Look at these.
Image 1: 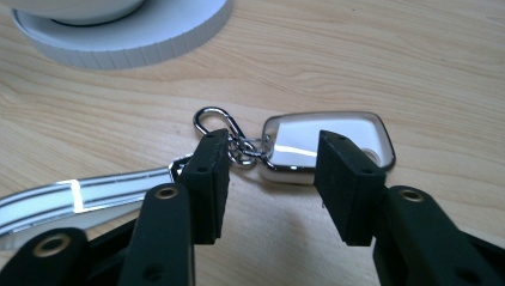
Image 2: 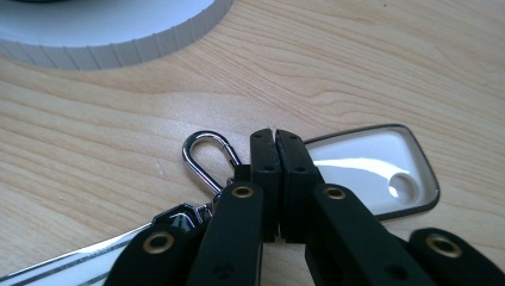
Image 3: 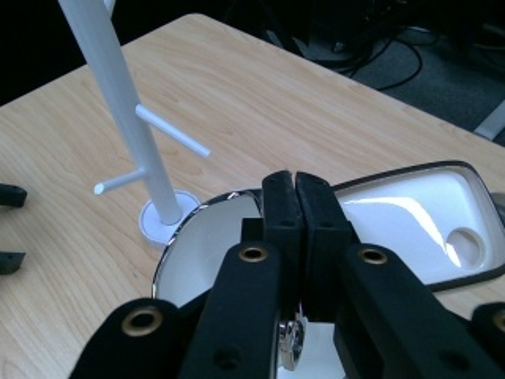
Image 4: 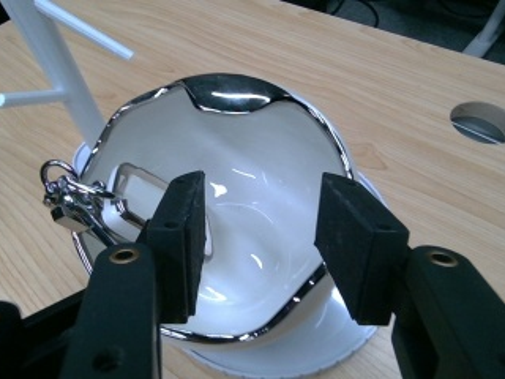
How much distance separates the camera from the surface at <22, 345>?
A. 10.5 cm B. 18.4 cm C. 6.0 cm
C.
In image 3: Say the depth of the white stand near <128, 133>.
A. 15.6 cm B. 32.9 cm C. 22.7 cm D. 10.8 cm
C.
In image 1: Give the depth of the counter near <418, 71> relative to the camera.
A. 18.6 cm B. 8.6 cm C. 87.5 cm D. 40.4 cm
A.
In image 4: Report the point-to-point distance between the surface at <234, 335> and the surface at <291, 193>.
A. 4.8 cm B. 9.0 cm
B.
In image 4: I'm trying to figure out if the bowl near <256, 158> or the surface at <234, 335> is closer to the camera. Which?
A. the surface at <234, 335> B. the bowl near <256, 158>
A.
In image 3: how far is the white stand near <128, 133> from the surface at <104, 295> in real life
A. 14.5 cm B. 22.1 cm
A.
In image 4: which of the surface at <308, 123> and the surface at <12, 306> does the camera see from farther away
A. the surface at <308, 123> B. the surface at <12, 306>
A.
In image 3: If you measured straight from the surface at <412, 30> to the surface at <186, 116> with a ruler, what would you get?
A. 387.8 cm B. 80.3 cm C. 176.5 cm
C.
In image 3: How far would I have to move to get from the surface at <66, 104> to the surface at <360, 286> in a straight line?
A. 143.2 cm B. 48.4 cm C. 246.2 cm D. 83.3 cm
B.
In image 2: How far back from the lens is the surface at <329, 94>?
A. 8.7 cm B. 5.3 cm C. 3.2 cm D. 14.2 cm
D.
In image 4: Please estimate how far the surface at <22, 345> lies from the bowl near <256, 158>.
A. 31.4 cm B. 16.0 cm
B.
